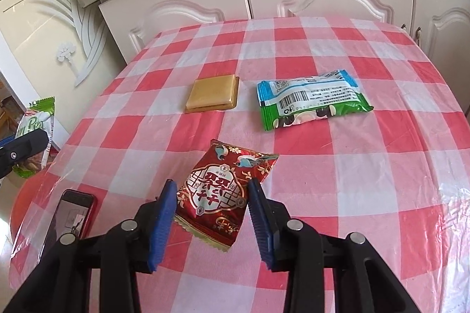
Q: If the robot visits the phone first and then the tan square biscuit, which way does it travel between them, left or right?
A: Right
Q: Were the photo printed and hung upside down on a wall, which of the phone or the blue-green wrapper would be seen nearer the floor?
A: The blue-green wrapper
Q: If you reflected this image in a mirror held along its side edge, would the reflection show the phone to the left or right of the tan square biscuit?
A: Right
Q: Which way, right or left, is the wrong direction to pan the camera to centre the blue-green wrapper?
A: Left
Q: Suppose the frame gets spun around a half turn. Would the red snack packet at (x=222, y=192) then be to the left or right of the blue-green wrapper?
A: Right
